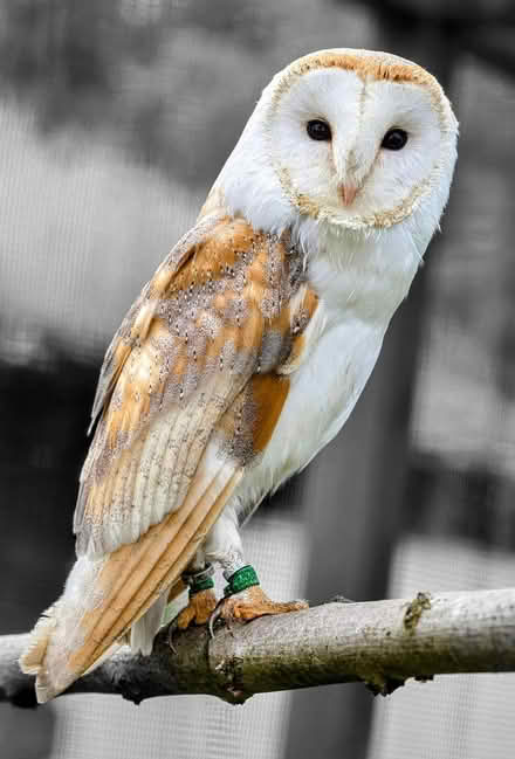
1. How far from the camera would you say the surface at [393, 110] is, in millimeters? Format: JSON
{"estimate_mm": 796}
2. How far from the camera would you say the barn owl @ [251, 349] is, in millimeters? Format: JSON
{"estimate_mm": 789}
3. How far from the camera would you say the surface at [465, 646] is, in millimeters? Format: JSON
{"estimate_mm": 614}
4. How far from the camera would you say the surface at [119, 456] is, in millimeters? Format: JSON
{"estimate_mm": 792}
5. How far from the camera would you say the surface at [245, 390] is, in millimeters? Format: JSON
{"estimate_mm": 790}
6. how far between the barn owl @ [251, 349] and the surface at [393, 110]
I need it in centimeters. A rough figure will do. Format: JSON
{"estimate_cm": 13}
